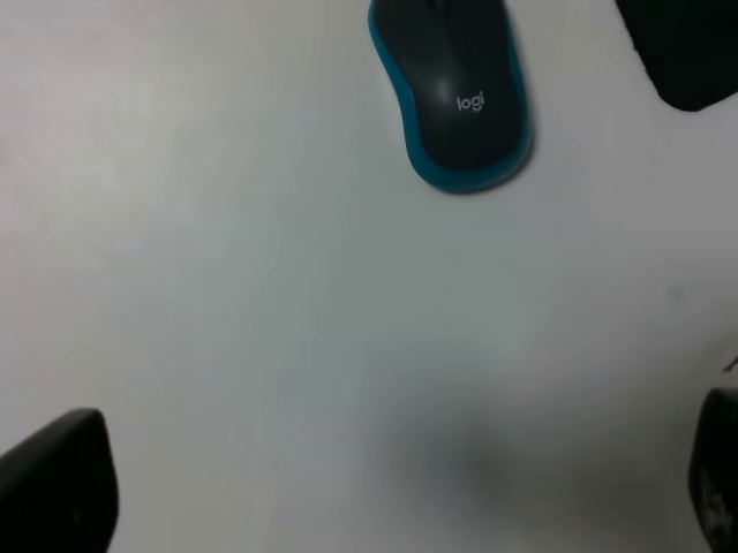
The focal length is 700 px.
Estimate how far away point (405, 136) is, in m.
0.307
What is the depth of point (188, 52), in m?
0.320
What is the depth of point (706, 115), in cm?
33.0
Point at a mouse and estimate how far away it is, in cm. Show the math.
Pixel: (446, 52)
Opposite edges: (399, 101), (522, 74)
Size in pixels = √((522 - 399)² + (101 - 74)²) = 126 px
Actual size ≈ 5.2 cm
Distance from the camera = focal length × actual size / size in pixels = 700 × 5.2 / 126 = 28.9 cm
